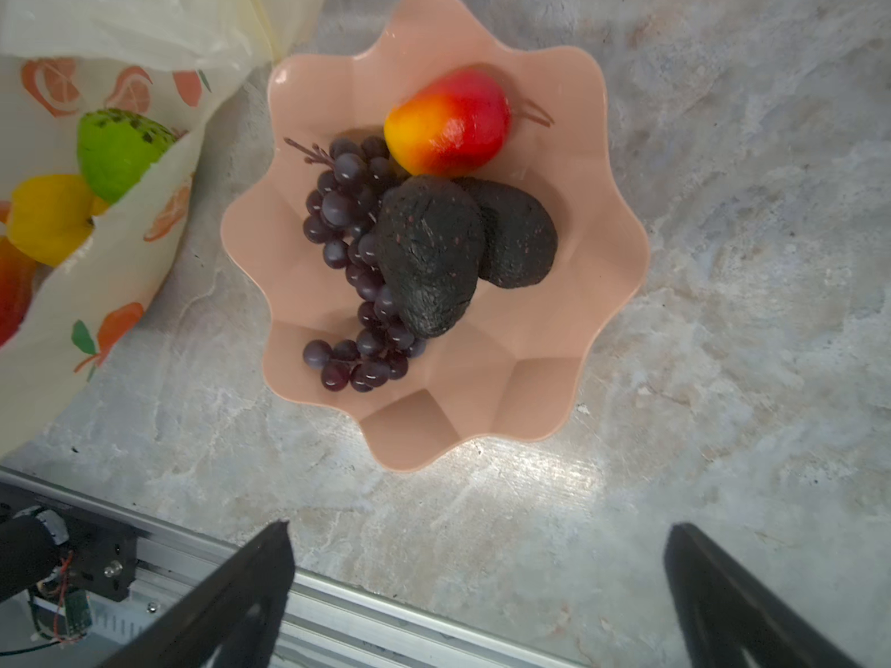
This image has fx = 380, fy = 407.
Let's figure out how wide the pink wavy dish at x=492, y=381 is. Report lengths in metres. Best guess: 0.236 m.
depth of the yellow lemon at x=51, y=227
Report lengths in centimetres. That's 28.7 cm.
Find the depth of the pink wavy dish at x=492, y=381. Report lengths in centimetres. That's 25.4 cm.
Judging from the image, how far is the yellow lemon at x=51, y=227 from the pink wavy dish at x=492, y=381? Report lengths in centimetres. It comes to 34.6 cm.
